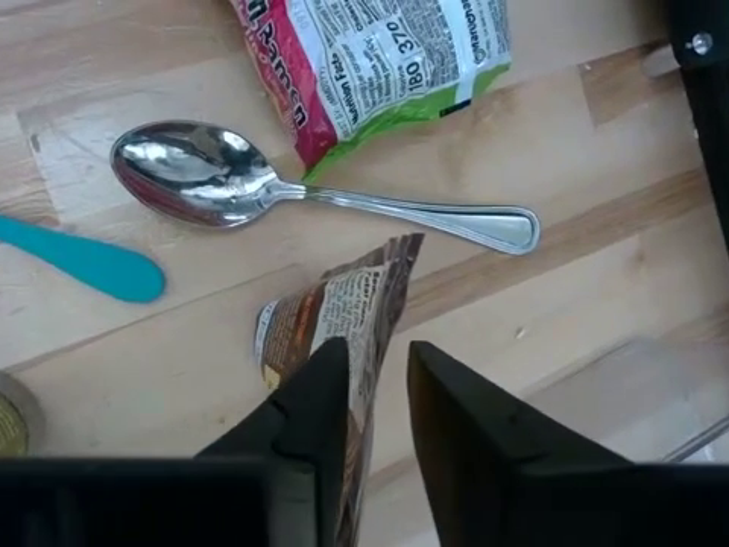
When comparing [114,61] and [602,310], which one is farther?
[602,310]

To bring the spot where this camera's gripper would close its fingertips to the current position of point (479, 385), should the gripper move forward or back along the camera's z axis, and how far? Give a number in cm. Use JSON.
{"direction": "back", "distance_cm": 2.8}

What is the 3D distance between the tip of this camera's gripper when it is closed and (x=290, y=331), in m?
0.069

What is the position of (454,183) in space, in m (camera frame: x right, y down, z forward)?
(0.040, -0.041, 0.225)

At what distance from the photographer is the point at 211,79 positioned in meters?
0.193

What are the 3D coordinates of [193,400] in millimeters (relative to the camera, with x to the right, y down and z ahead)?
(-69, 51, 195)

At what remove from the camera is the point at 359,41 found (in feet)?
0.556

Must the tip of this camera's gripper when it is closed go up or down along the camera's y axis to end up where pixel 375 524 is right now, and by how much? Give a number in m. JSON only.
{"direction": "down", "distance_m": 0.093}

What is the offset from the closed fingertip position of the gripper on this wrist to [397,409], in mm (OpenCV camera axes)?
(10, 41, 112)

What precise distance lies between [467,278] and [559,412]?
8.3 cm

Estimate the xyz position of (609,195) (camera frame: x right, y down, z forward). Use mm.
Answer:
(120, -38, 249)

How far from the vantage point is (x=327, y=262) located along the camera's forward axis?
20.9 cm

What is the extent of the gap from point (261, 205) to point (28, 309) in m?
0.096

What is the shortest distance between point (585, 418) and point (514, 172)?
126 millimetres

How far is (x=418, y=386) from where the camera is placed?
0.093 metres

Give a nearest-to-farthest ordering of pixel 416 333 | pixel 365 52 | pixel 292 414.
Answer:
pixel 292 414
pixel 365 52
pixel 416 333

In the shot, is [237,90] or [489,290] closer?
[237,90]

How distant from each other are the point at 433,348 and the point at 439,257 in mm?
127

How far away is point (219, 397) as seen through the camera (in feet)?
0.650

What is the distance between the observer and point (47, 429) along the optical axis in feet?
0.591

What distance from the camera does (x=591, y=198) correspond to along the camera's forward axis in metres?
0.246

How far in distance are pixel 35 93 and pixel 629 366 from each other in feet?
0.955

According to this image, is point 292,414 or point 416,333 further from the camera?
point 416,333

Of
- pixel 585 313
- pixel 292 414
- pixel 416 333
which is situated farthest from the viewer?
pixel 585 313

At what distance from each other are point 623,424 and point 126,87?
27.6cm

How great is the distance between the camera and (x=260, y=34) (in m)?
0.171

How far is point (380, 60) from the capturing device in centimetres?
17.2
